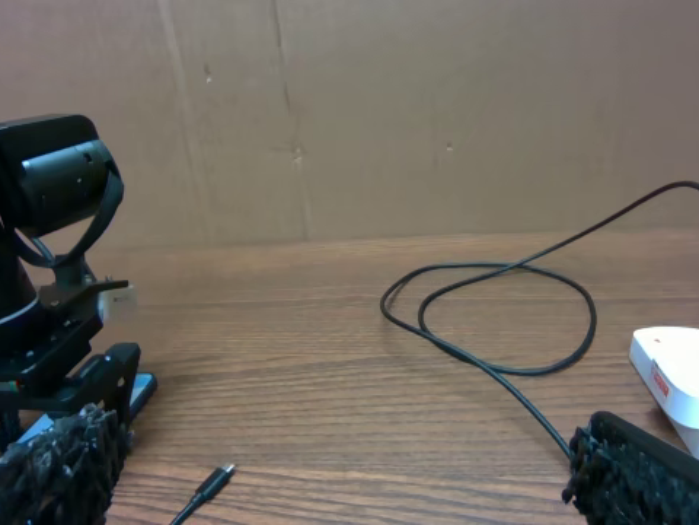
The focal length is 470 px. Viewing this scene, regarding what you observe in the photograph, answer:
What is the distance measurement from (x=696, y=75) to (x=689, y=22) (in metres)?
0.055

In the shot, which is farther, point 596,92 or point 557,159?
point 557,159

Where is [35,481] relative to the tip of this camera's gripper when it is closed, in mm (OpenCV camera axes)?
(-48, -2, -24)

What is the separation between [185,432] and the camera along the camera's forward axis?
35.3 centimetres

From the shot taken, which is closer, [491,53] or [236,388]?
[236,388]

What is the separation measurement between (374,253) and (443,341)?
21.4cm

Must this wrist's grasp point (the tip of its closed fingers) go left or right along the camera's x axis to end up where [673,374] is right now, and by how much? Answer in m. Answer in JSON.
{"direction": "right", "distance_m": 0.195}

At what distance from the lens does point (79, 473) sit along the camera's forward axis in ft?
0.267

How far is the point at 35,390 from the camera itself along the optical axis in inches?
10.80

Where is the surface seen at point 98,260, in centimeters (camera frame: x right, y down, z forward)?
(-35.9, -0.3, 67.8)

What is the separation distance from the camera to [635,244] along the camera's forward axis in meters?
0.533

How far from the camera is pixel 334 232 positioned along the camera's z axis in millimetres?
643

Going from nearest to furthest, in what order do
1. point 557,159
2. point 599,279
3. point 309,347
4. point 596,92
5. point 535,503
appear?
point 535,503, point 309,347, point 599,279, point 596,92, point 557,159

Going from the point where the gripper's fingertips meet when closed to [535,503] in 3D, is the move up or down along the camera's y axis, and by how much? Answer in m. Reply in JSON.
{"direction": "down", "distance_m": 0.104}

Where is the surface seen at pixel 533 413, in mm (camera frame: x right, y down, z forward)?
(124, 101, 314)

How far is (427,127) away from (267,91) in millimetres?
201

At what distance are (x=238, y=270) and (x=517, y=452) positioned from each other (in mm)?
400

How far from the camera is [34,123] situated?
285 millimetres

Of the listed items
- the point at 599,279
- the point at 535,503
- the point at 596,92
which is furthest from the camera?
the point at 596,92

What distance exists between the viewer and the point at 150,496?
30.5 cm

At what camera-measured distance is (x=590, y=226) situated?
584 millimetres

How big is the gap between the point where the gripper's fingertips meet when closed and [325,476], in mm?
233

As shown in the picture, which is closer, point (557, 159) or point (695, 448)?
point (695, 448)

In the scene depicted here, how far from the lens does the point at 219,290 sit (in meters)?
0.551

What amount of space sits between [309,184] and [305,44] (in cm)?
16.8

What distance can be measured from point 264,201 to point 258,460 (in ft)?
1.277

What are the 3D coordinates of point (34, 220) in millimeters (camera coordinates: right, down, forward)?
(-189, -25, 283)
